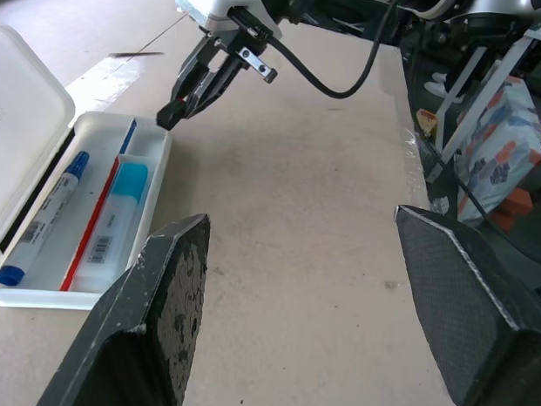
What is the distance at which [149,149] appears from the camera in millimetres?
309

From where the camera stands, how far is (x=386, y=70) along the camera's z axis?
0.545 metres

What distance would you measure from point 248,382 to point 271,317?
43 mm

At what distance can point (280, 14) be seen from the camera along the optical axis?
0.892 feet

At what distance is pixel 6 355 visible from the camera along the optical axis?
0.184 metres

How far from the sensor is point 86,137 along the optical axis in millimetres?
315

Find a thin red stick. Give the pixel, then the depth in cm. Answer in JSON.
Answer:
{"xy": [88, 233], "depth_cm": 23.8}

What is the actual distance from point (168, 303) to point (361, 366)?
18.2 cm

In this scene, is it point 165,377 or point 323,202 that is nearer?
point 165,377

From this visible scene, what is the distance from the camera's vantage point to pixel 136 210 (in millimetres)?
263

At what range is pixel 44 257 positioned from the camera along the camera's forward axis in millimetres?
225

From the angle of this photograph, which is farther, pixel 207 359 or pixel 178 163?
pixel 178 163

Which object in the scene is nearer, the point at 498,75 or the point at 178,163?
the point at 178,163

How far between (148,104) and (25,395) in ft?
0.946

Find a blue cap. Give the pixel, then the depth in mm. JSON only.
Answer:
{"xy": [77, 165], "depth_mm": 285}

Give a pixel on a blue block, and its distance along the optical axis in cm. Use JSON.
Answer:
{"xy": [116, 219], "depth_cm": 24.8}

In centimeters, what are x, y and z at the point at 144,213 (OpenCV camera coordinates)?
(-9.3, 0.7, 25.5)

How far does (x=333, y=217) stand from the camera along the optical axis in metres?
0.298

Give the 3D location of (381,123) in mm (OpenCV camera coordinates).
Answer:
(136, -98, 424)

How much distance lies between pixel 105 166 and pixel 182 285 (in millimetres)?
256
